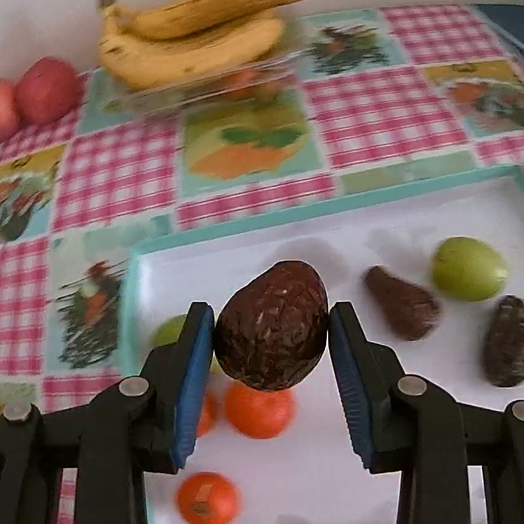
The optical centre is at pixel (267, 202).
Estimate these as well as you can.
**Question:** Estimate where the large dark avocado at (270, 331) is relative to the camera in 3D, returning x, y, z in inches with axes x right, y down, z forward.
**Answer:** (0.0, 1.4, 4.4)

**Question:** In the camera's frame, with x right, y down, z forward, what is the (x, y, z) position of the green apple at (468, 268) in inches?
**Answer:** (4.7, 1.3, 8.2)

